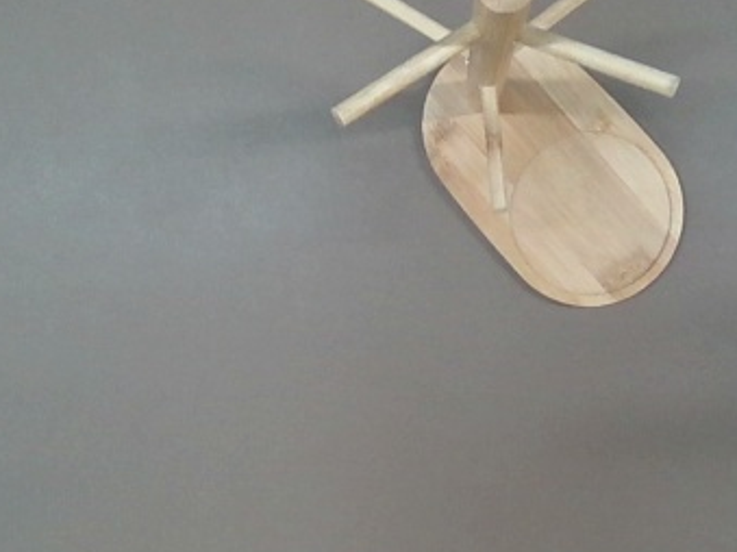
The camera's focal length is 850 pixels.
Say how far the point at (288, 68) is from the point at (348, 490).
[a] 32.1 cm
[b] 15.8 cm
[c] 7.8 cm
a
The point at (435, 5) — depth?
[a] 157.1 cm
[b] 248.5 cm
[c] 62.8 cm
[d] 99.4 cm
c
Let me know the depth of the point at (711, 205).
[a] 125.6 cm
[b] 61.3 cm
b
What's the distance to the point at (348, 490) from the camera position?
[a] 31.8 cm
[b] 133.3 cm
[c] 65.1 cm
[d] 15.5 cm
c
